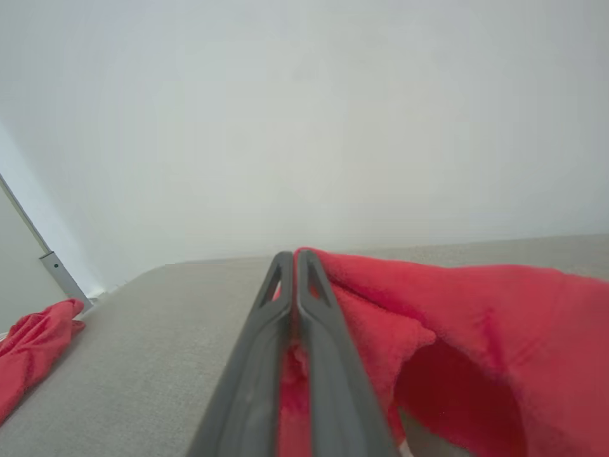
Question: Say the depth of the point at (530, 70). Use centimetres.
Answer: 41.3 centimetres.

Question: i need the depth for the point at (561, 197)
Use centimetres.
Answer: 45.0 centimetres.

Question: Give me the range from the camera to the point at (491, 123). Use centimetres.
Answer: 45.4 centimetres.

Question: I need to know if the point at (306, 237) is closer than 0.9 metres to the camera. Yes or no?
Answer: Yes.

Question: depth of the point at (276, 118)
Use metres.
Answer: 0.588 metres.

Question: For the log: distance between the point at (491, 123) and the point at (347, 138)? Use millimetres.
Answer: 220 millimetres.

